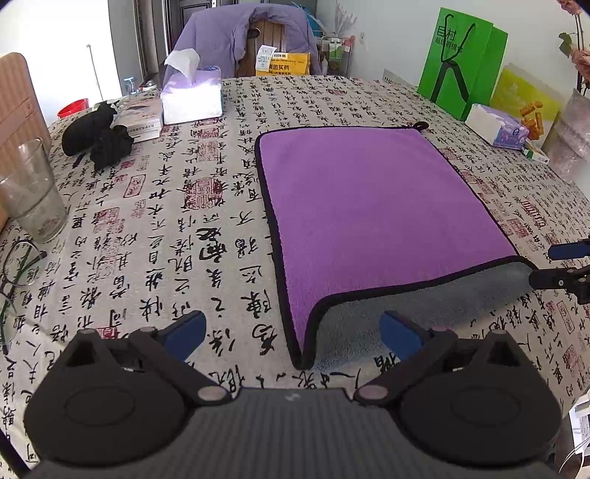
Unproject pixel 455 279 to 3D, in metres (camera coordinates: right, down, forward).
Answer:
(0.151, 0.032, 0.224)

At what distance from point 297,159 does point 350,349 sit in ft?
0.78

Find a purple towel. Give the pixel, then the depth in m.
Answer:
[369,206], 0.287 m

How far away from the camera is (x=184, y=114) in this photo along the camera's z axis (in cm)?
39.0

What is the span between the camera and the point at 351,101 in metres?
0.50

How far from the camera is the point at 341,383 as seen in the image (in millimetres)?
177

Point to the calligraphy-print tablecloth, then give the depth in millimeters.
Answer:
(166,240), 248 millimeters

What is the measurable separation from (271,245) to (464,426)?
0.730 ft

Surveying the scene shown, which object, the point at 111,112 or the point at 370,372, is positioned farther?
the point at 111,112

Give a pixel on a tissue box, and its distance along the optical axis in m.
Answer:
(192, 96), 0.372 m

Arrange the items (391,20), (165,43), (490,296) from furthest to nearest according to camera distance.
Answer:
(165,43) → (391,20) → (490,296)

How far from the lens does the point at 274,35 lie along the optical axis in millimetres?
803

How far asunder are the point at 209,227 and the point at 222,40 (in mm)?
880

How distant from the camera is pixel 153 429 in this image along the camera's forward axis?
42 millimetres

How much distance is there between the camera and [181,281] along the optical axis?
8.77 inches

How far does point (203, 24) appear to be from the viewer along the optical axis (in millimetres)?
710

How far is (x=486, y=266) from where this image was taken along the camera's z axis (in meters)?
0.23

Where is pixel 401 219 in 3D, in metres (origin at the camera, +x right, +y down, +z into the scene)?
(0.115, -0.027, 0.278)

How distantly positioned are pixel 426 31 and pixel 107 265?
1.49 metres

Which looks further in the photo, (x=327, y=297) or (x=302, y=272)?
(x=302, y=272)

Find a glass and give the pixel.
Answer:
(31, 192)
